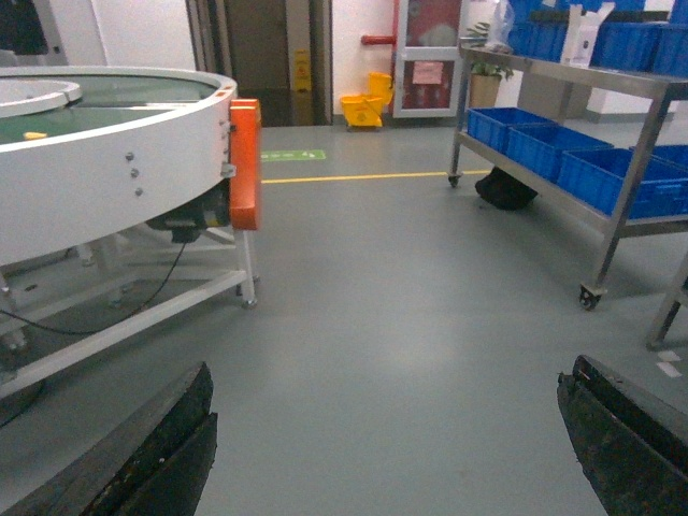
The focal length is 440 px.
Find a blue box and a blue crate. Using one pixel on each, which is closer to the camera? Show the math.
Blue box: at (625, 47), depth ≈ 182.2 cm
Blue crate: at (535, 147), depth ≈ 211.7 cm
Comparison: 182.2 < 211.7
Answer: blue box
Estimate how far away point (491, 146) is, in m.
2.520
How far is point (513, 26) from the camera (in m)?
2.377
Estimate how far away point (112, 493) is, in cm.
6.9
